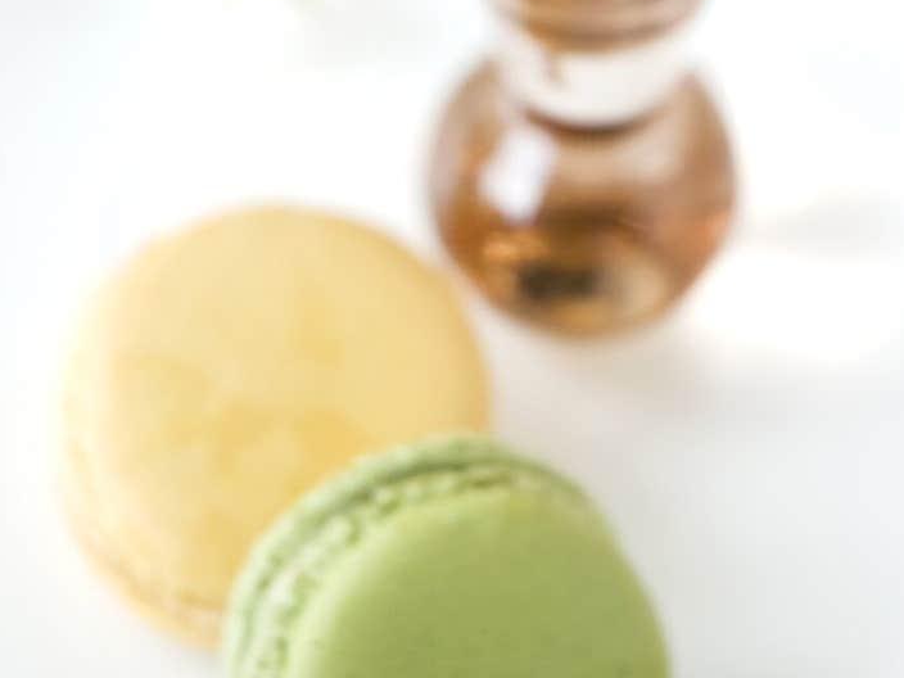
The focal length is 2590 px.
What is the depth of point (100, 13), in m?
0.313
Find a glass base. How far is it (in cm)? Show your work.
Location: (582, 206)
Endpoints: (432, 194), (728, 216)
Apparent size = √((728 − 432)² + (216 − 194)²) = 297 px
Actual size ≈ 3.4 cm
Distance = focal length × actual size ÷ apparent size = 2590 × 3.4 ÷ 297 = 29.6 cm
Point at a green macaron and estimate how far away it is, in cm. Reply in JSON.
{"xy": [446, 670], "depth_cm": 24.4}
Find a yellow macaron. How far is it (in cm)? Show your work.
Location: (249, 392)
Endpoints: (77, 530), (414, 256)
Apparent size = √((414 − 77)² + (530 − 256)²) = 434 px
Actual size ≈ 4.5 cm
Distance = focal length × actual size ÷ apparent size = 2590 × 4.5 ÷ 434 = 26.9 cm
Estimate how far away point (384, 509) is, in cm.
25.1
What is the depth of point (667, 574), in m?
0.279
